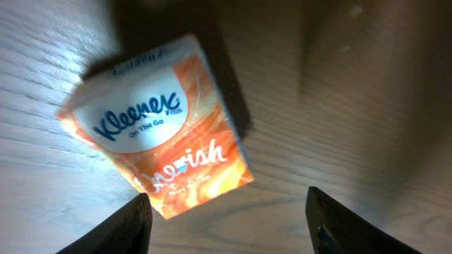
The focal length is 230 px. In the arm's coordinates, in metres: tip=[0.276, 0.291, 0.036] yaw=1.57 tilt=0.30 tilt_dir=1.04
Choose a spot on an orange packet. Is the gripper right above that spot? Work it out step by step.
Orange packet: pixel (145, 112)
Where the gripper would land: (213, 178)
Offset right in the image ≈ -0.024 m
Offset up in the image ≈ 0.040 m
Image right, in the arm's axes = (cos(yaw), sin(yaw)) = (cos(1.57), sin(1.57)) = (0.001, 1.000)
Image up, in the arm's axes = (-sin(yaw), cos(yaw)) = (-1.000, 0.001)
Move = offset right * image right + offset up * image up = -0.024 * (0.001, 1.000) + 0.040 * (-1.000, 0.001) = (-0.040, -0.024) m
Target = tip + move = (0.276, 0.291) + (-0.040, -0.024) = (0.236, 0.267) m
Length of the move = sqrt((-0.040)^2 + (-0.024)^2) = 0.047 m
Lined up (within 0.02 m)? 0.047 >= 0.02, so no
